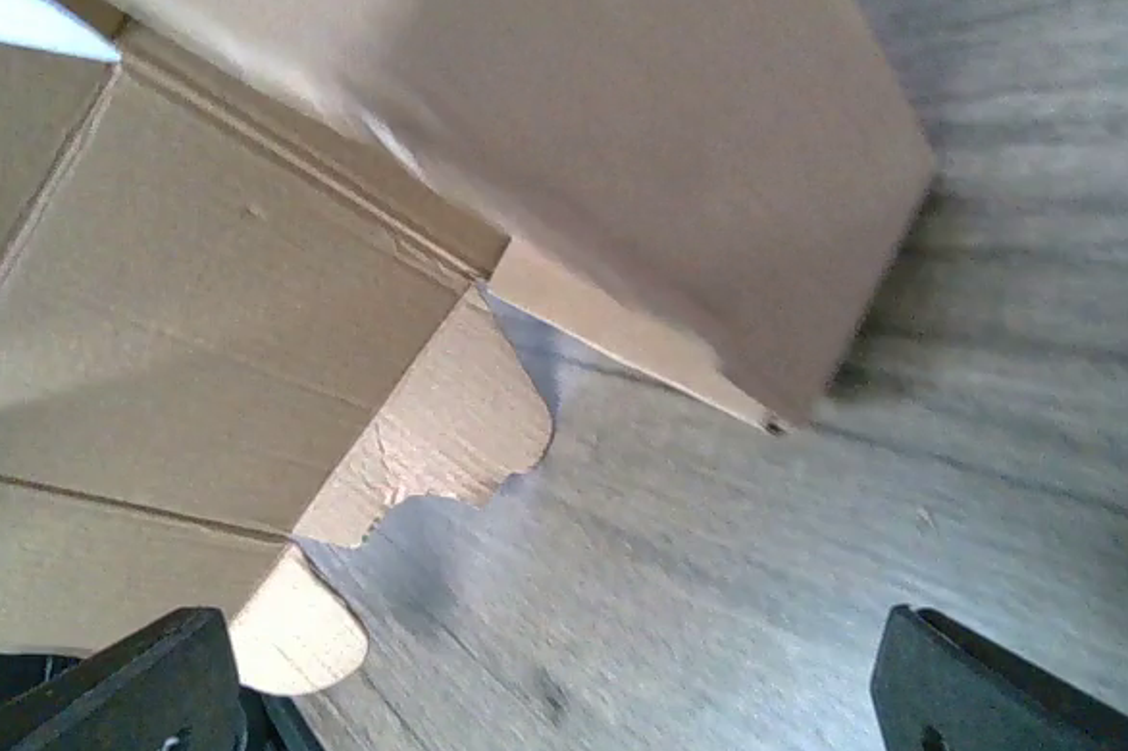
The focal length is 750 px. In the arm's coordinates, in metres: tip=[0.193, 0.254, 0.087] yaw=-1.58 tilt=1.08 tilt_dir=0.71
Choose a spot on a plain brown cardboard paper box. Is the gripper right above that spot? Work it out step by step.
Plain brown cardboard paper box: at (154, 366)
Going straight down, the gripper lands at: (868, 636)
Gap right in the image ≈ -0.101 m
Gap up in the image ≈ 0.055 m
Image right, in the arm's axes = (cos(yaw), sin(yaw)) = (cos(-1.58), sin(-1.58)) = (-0.009, -1.000)
Image up, in the arm's axes = (-sin(yaw), cos(yaw)) = (1.000, -0.009)
Move = gap right · image right + gap up · image up = -0.101 · (-0.009, -1.000) + 0.055 · (1.000, -0.009) = (0.056, 0.101) m
Target = tip + move = (0.193, 0.254) + (0.056, 0.101) = (0.249, 0.355) m
Distance to move = √(0.056² + 0.101²) = 0.115 m
Lined up (within 0.02 m)? 0.115 ≥ 0.02, so no
